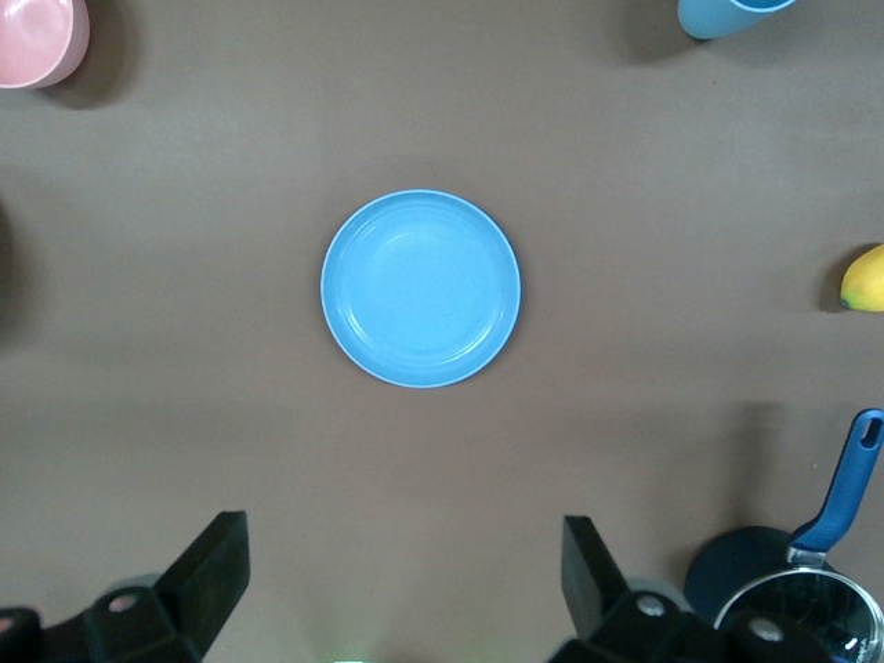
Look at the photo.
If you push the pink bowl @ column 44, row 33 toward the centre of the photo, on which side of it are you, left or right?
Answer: Left.
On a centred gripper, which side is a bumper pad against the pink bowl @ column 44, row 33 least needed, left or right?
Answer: Right.
